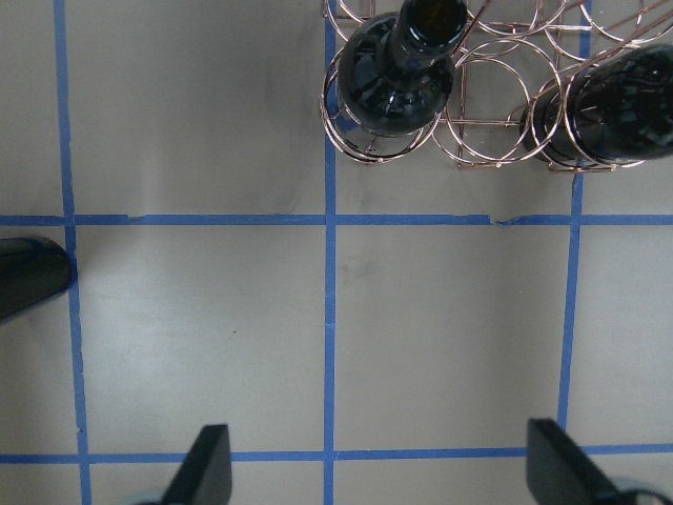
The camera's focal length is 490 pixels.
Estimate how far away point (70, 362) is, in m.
0.472
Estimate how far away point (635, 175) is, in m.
0.468
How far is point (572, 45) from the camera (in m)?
0.451
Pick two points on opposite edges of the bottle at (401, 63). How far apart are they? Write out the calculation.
Physical size ≈ 6.6 cm
Endpoints: (344, 50), (452, 75)
Size in the image = √((452 - 344)² + (75 - 50)²) = 111 px
